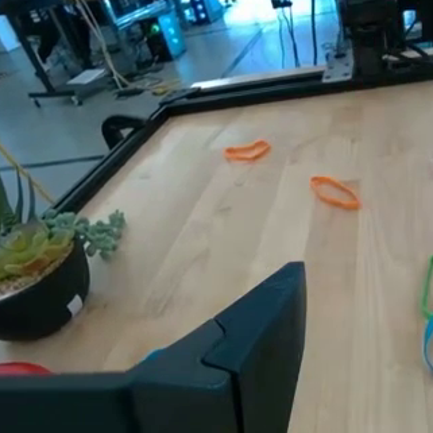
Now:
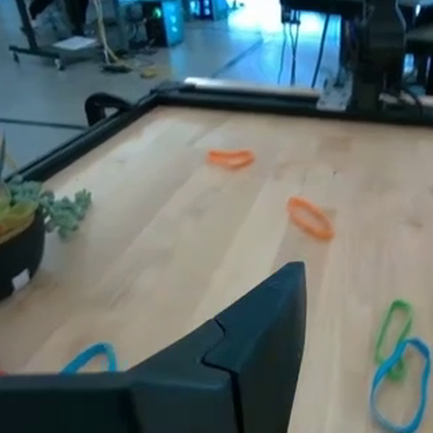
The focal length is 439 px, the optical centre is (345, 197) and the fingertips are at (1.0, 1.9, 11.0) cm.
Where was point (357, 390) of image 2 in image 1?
[410, 347]
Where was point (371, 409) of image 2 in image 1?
[426, 363]
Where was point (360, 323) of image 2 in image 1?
[401, 283]
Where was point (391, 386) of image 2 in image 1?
out of view
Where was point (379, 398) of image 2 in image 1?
out of view
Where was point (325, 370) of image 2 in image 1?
[375, 334]
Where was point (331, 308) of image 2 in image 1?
[370, 275]
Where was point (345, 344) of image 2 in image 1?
[390, 307]
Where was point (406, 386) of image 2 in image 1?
out of view
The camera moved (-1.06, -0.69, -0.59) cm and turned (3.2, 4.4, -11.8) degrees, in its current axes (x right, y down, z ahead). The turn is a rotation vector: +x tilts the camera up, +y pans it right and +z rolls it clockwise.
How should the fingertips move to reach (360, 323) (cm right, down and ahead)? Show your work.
In image 1: (401, 283)
Lens distortion: small
Corrected for the turn = (401, 283) rotated by (-3.2, -4.4, 11.8) degrees = (346, 314)
Shift in x = 346 - 360 = -14 px
Pixels from centre = 346 - 345 = 1 px
Depth = (focal length * move right - pixels from centre * move ahead) / shift = (439 * (-1.06) - 1 * (-0.59)) / (-14) = (-465.34 - (-0.59)) / (-14) = -464.75 / (-14) = 33.2 cm
Right of the camera = (x - centre x) * depth / focal length = (360 - 345) * 33.2 / 439 = 1.1 cm
Down from the camera = (y - centre y) * depth / focal length = (323 - 197) * 33.2 / 439 = 9.5 cm
From the fingertips = (right, down, depth) - fingertips = (1.1, 9.5, 33.2) - (1.0, 1.9, 11.0) = (0.1, 7.6, 22.2) cm
Would closing now pinch that exact spot? no
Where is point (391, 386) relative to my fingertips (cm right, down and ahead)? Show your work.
In image 1: out of view, so can't triangulate
Estimated depth ≈ 29.3 cm
Right of the camera ≈ 3.2 cm
Down from the camera ≈ 12.7 cm
From the fingertips = (right, down, depth) - fingertips = (3.2, 12.7, 29.3) - (1.0, 1.9, 11.0) = (2.2, 10.8, 18.3) cm
Would closing now pinch that exact spot? no
